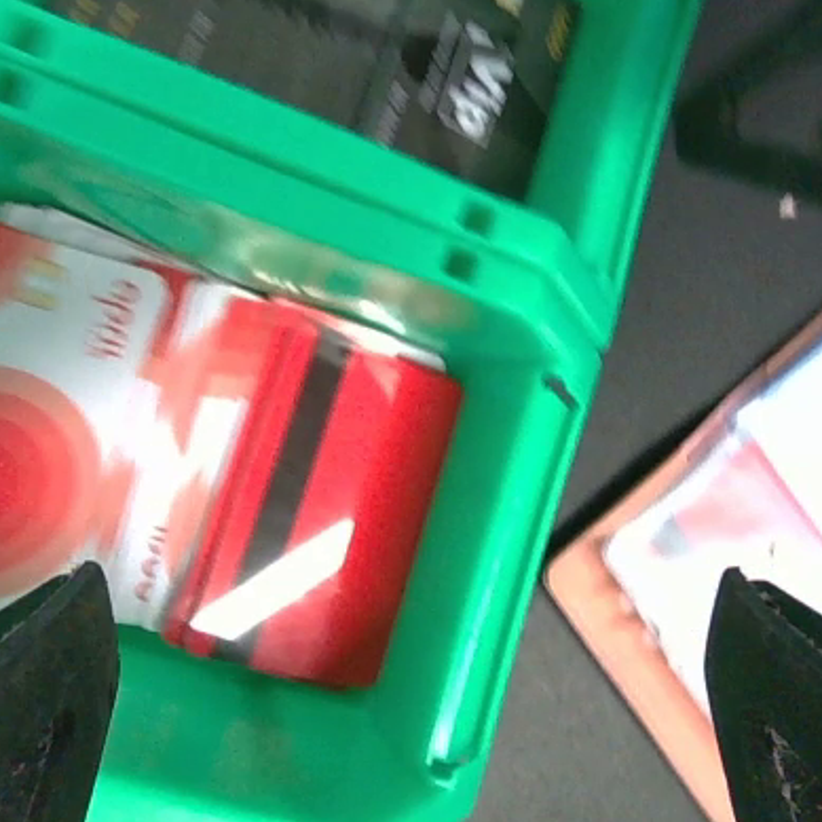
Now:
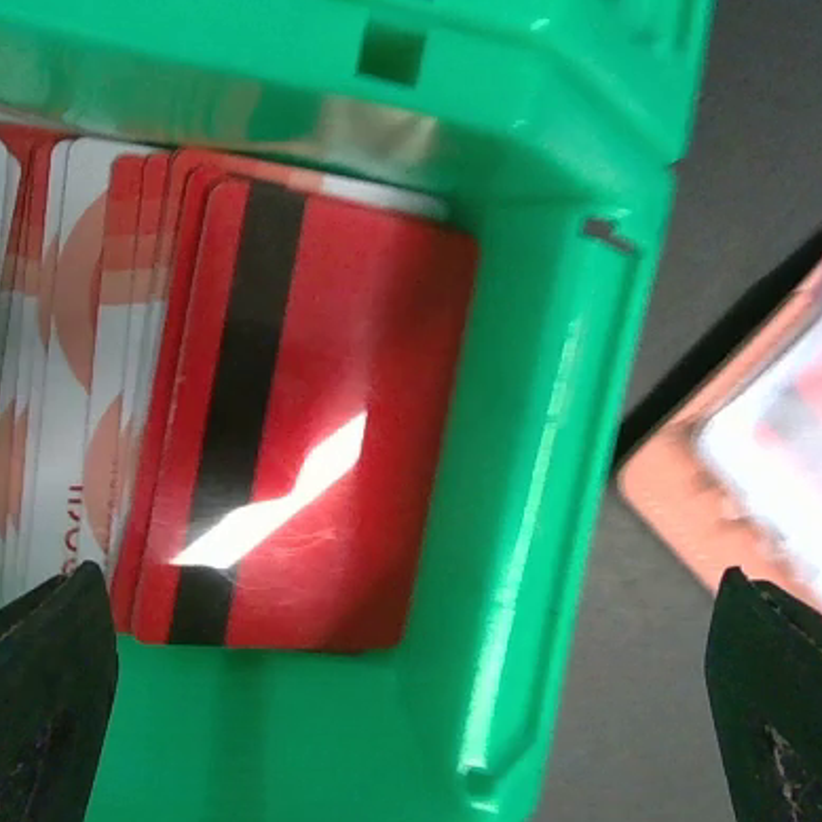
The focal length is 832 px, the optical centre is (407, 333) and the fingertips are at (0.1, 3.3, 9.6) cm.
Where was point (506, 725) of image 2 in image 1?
[462, 731]
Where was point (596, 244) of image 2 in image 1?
[550, 395]
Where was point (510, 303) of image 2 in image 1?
[485, 430]
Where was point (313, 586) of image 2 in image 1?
[320, 626]
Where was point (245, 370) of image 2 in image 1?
[296, 459]
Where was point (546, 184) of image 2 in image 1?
[521, 351]
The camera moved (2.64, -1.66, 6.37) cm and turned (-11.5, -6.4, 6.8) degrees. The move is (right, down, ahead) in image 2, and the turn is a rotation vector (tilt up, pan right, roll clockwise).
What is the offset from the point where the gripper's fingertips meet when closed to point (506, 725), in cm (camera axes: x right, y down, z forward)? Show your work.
Same point in image 1: (462, 731)
Lens distortion: small
Without the rotation = (462, 731) rotated by (11.5, 6.4, -6.8) degrees = (584, 532)
Disparity in y = 532 - 725 = -193 px
Pixels from centre = 532 - 333 = 199 px
Depth = (focal length * move down - pixels from centre * move ahead) / disparity = (832 * (-1.66) - 199 * 6.37) / (-193) = (-1381.12 - 1267.63) / (-193) = -2648.75 / (-193) = 13.7 cm
Right of the camera = (x - centre x) * depth / focal length = (506 - 407) * 13.7 / 832 = 1.6 cm
Down from the camera = (y - centre y) * depth / focal length = (725 - 333) * 13.7 / 832 = 6.5 cm
From the fingertips = (right, down, depth) - fingertips = (1.6, 6.5, 13.7) - (0.1, 3.3, 9.6) = (1.5, 3.2, 4.1) cm
Between the fingers? no
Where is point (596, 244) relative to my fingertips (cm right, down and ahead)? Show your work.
Same point in image 1: (550, 395)
Lens distortion: small
Without the rotation = (550, 395) rotated by (11.5, 6.4, -6.8) degrees = (646, 203)
Disparity in x = 646 - 596 = 50 px
Pixels from centre = 646 - 407 = 239 px
Depth = (focal length * move right - pixels from centre * move ahead) / disparity = (832 * 2.64 - 239 * 6.37) / 50 = (2196.48 - 1522.43) / 50 = 674.05 / 50 = 13.5 cm
Right of the camera = (x - centre x) * depth / focal length = (596 - 407) * 13.5 / 832 = 3.1 cm
Down from the camera = (y - centre y) * depth / focal length = (244 - 333) * 13.5 / 832 = -1.4 cm
From the fingertips = (right, down, depth) - fingertips = (3.1, -1.4, 13.5) - (0.1, 3.3, 9.6) = (3.0, -4.7, 3.9) cm
Between the fingers? no
